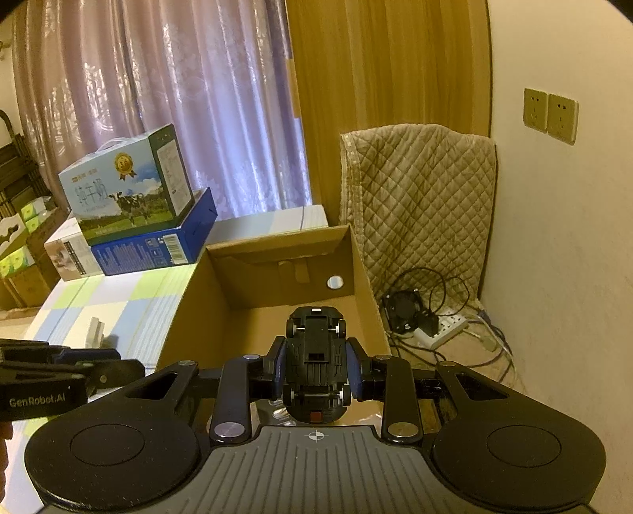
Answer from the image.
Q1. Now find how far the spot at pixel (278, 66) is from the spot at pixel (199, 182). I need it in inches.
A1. roughly 30.5 in

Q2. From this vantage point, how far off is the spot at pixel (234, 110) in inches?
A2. roughly 51.3 in

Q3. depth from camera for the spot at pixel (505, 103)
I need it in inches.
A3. roughly 21.2 in

